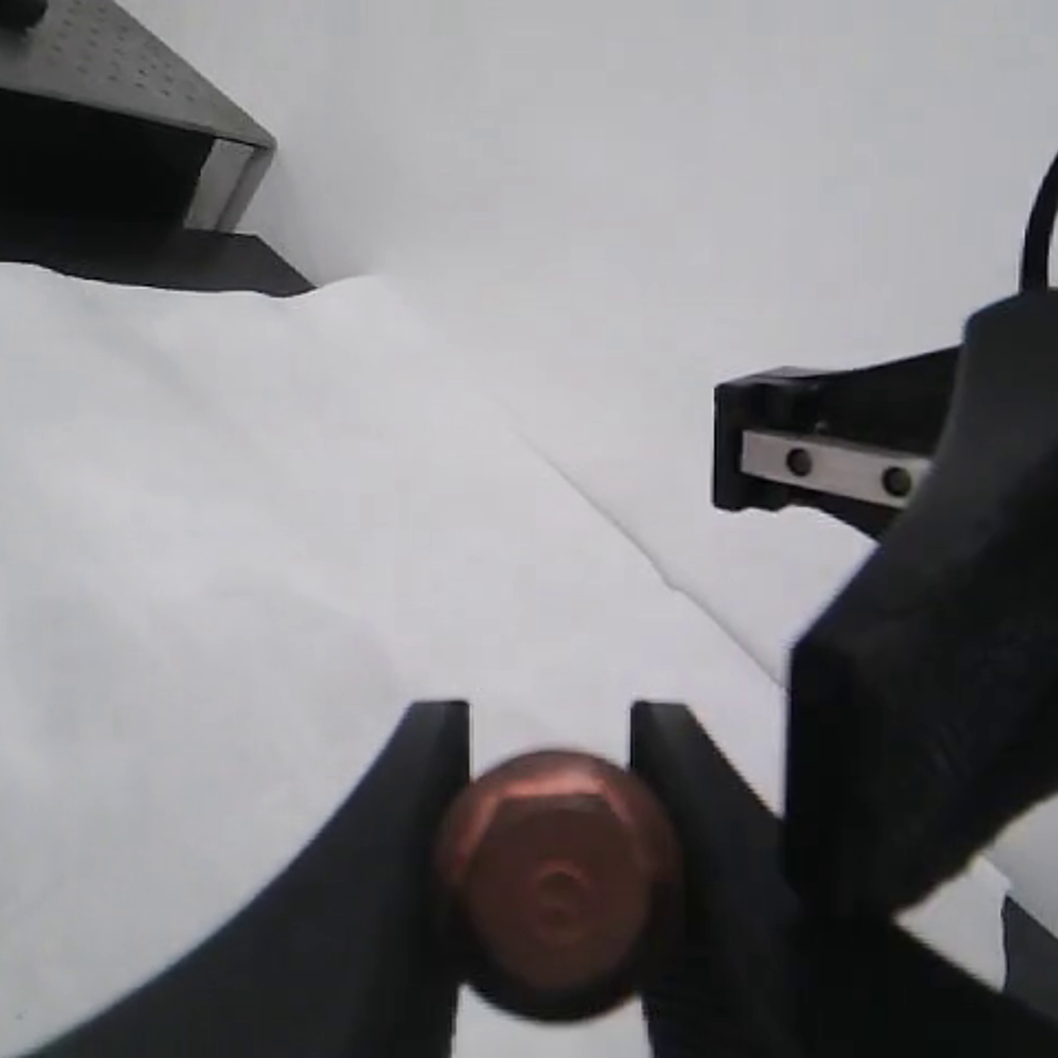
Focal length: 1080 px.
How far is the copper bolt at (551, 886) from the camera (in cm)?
8.7
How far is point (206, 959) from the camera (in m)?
0.070
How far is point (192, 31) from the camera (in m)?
0.824
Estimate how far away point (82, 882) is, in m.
0.311
